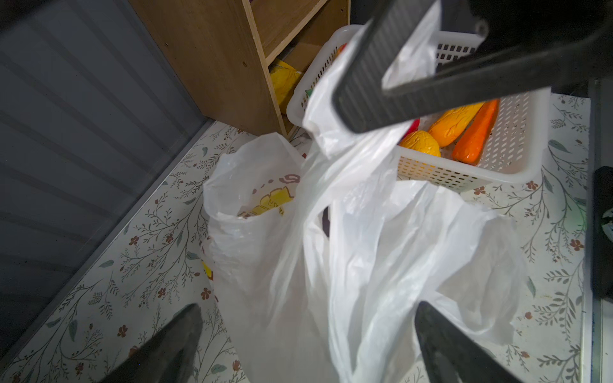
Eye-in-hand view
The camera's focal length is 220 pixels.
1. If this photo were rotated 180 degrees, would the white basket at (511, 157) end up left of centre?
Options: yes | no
yes
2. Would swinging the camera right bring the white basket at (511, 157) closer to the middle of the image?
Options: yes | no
yes
